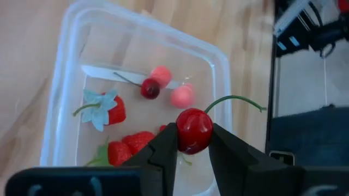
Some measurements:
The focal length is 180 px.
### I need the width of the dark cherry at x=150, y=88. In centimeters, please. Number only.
2.2

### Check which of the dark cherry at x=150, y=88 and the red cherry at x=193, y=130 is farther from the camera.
dark cherry

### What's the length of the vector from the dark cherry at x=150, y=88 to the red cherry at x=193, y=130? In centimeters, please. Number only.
11.2

